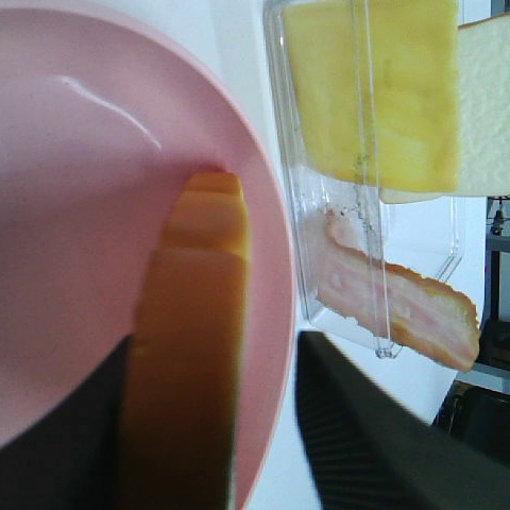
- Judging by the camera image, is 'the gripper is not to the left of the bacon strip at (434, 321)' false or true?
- False
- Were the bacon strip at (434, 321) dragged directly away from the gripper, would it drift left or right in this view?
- Right
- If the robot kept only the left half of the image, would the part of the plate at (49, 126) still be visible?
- Yes
